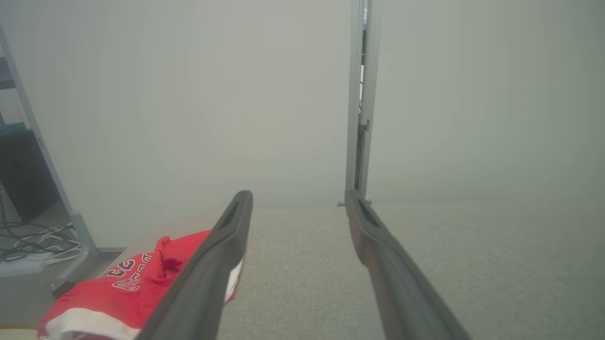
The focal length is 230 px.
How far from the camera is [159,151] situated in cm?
72.6

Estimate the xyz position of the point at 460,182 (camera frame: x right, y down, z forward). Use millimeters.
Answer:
(531, 5, 768)

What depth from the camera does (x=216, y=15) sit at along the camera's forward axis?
0.583 metres

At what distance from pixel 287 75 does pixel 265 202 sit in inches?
16.06

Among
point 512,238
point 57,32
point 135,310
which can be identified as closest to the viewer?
point 135,310

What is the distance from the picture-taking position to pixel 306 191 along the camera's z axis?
781 millimetres

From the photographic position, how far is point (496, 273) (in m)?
0.286

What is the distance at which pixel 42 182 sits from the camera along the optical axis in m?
1.383

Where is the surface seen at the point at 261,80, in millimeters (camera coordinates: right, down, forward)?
(-114, -280, 645)

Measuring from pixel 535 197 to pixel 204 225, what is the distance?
1063 mm

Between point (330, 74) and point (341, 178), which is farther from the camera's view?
point (341, 178)

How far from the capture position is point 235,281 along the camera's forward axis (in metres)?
0.291

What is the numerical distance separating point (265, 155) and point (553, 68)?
88.0cm

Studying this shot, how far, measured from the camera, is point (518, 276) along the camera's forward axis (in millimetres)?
279

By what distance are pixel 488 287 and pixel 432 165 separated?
0.551m

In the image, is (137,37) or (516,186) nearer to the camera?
(137,37)

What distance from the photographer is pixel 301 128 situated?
0.697 metres

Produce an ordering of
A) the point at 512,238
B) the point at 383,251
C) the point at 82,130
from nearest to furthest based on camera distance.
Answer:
the point at 383,251 < the point at 512,238 < the point at 82,130

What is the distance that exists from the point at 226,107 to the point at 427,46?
1.906 feet

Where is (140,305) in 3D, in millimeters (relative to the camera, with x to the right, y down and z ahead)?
(-165, 128, 230)

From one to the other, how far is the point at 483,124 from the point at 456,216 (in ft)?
1.450

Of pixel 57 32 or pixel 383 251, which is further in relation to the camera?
pixel 57 32

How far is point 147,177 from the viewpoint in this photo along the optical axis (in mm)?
762
